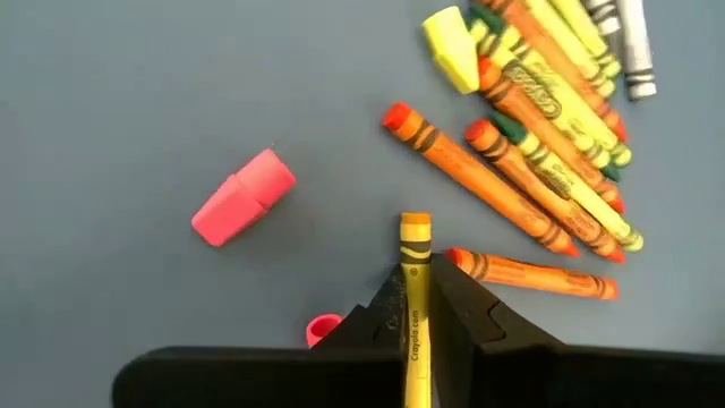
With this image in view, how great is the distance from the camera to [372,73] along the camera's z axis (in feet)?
0.33

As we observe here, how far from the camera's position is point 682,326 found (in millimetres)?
179

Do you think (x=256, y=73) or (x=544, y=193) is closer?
(x=256, y=73)

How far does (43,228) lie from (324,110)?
6.5cm

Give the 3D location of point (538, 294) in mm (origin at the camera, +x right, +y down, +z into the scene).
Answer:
(62, 31, 132)

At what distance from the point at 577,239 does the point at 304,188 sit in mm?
110

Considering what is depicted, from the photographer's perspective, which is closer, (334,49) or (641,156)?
(334,49)

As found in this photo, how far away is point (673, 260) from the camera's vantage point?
17.4cm

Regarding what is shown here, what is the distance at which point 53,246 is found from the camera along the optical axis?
7.1 cm

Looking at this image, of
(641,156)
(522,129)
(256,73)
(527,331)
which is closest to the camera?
(527,331)

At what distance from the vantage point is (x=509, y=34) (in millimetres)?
116

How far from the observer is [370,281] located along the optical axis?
10.2 centimetres

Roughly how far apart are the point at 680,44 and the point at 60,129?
0.792ft

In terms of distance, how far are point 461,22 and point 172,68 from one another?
0.08 metres

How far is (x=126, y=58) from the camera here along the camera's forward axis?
7.6 cm

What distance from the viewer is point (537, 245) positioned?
0.13 meters

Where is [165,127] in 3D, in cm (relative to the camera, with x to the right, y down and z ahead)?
(-4.4, -1.7, 7.9)

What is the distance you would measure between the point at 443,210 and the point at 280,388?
8.5cm

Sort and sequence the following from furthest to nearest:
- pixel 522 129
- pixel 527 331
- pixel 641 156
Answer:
pixel 641 156
pixel 522 129
pixel 527 331

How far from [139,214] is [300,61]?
5.2 cm

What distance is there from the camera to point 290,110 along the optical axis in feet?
0.30

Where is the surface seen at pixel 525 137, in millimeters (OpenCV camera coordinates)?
(52, -23, 120)

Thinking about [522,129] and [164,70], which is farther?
[522,129]
